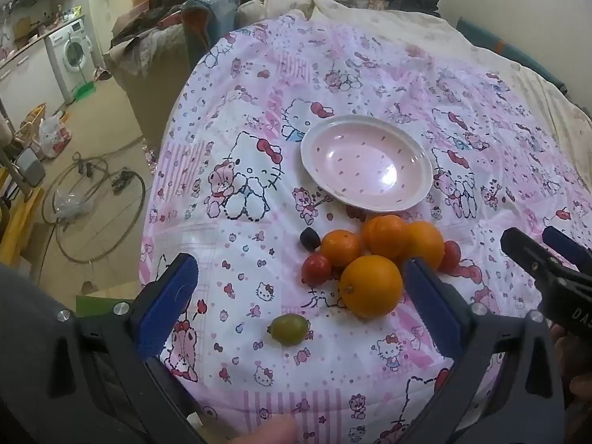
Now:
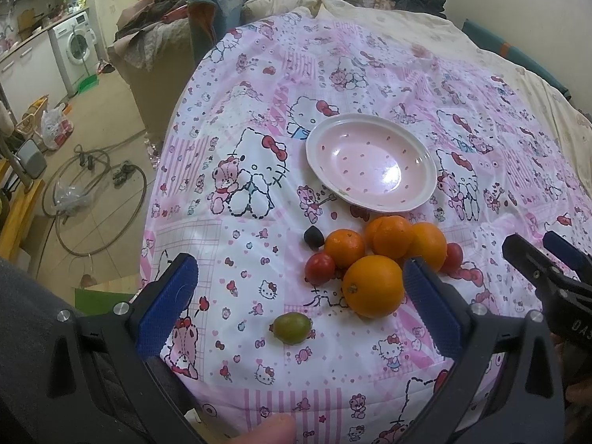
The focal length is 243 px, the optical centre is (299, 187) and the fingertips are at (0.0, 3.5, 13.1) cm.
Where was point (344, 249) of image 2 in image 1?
[340, 249]
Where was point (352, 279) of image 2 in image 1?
[349, 280]
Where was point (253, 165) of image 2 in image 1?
[248, 168]
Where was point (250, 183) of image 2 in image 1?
[246, 187]
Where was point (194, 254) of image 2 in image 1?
[193, 255]
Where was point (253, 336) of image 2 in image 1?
[251, 338]
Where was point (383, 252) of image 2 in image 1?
[379, 252]
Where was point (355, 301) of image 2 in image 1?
[352, 301]
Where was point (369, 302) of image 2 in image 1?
[367, 302]
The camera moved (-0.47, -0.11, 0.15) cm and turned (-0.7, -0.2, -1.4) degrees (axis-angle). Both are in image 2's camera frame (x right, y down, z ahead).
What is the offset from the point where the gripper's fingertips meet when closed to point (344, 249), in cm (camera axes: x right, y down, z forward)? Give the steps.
Match in image 1: (340, 249)
Lens distortion: small
Without the rotation = (340, 249) rotated by (0.7, 0.2, 1.4) degrees = (339, 247)
Shift in x = 339 - 344 = -5 px, too small to triangulate
Depth ~ 23.4 cm
Right of the camera ~ 4.5 cm
Down from the camera ~ 6.1 cm
Offset = (right, down, depth) - fingertips = (4.5, 6.1, 23.4) - (0.0, 3.5, 13.1) = (4.5, 2.6, 10.3) cm
Would the fingertips close on that exact spot? no
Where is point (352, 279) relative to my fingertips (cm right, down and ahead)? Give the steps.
Match in image 1: (349, 280)
Lens distortion: small
Without the rotation = (349, 280) rotated by (0.7, 0.2, 1.4) degrees = (347, 278)
Shift in x = 347 - 352 = -5 px, too small to triangulate
Depth ~ 21.3 cm
Right of the camera ~ 5.0 cm
Down from the camera ~ 8.7 cm
Offset = (right, down, depth) - fingertips = (5.0, 8.7, 21.3) - (0.0, 3.5, 13.1) = (5.0, 5.2, 8.2) cm
Would the fingertips close on that exact spot? no
